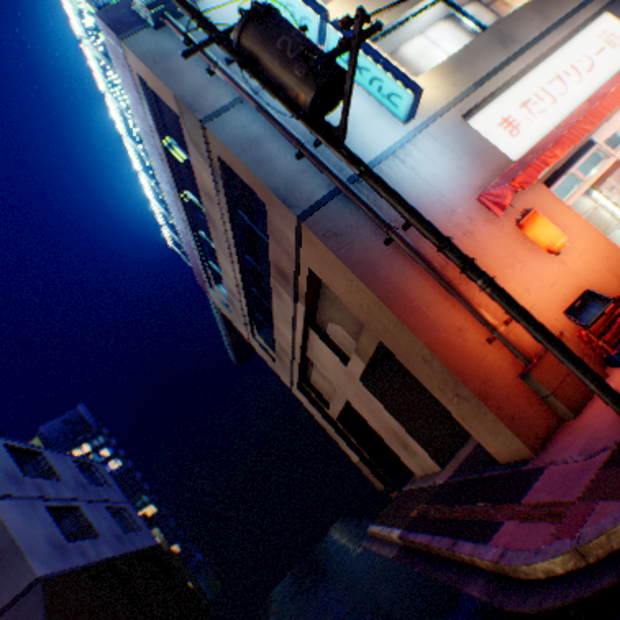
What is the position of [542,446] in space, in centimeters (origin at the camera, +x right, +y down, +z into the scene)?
(380, 217, 868)

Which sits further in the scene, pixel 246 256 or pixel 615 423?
pixel 246 256

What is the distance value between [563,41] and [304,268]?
8.80 m

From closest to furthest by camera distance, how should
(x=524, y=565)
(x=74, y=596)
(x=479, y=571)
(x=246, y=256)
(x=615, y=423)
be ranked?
1. (x=524, y=565)
2. (x=615, y=423)
3. (x=479, y=571)
4. (x=246, y=256)
5. (x=74, y=596)

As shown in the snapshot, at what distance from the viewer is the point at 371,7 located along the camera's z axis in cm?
1190

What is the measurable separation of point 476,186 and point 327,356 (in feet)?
26.2

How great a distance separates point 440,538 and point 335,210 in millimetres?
6108

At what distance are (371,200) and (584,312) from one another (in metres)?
4.42

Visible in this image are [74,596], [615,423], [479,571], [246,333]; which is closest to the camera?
[615,423]

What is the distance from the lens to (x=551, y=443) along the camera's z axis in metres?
8.38

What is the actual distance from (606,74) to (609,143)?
2098mm

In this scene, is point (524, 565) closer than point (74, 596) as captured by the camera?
Yes

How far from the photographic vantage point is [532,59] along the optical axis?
37.9 feet

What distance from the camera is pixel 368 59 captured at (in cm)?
1019

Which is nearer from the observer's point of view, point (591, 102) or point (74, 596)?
point (591, 102)

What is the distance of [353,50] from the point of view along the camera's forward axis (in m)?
5.78

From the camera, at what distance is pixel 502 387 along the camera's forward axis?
898 centimetres

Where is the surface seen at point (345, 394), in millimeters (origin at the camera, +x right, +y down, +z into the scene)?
(1250, 2705, 18169)

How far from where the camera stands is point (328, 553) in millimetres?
22314

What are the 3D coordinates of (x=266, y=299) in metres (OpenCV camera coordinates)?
(-1.57, -0.54, 19.99)

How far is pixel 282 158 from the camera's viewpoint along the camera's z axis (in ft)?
33.9

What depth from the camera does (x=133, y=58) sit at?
37.1ft

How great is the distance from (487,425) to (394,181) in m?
4.91
